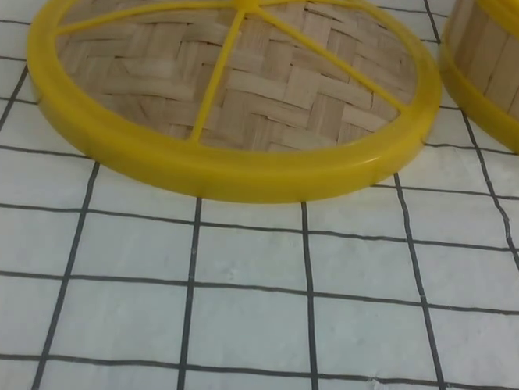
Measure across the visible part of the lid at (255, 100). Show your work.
Actual size: about 20.3 cm
Edge pixels: (38, 100), (439, 100)
Apparent size = 439 - 38 = 401 px
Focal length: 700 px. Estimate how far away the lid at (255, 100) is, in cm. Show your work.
Distance from the camera = focal length * actual size / apparent size = 700 * 20.3 / 401 = 35.4 cm
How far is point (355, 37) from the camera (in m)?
0.384
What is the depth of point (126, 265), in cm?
28.2
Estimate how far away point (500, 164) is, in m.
0.367
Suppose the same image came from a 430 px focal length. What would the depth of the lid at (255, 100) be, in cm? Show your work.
Distance from the camera = focal length * actual size / apparent size = 430 * 20.3 / 401 = 21.8 cm
